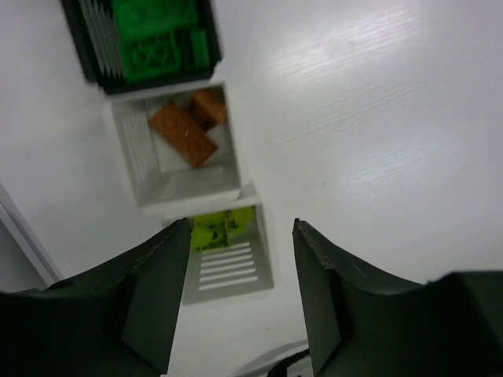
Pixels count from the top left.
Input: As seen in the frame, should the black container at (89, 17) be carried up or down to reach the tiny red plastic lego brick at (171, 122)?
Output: Down.
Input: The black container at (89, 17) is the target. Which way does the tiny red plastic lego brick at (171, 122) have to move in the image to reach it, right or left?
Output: Left.
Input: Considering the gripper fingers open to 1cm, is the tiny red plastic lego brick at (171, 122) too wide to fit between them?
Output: Yes.
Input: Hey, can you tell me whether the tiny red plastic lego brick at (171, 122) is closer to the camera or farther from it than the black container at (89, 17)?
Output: Farther.
